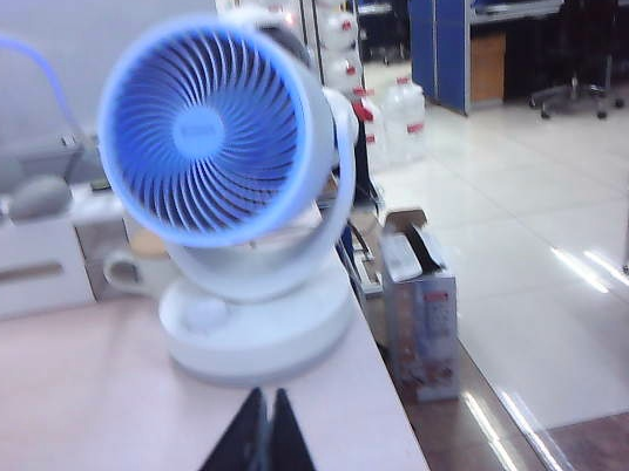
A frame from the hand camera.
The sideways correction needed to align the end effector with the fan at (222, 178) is 7.8 cm left.
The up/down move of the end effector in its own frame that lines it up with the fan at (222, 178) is 14.9 cm down.
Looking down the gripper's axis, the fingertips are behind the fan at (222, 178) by 32.8 cm.
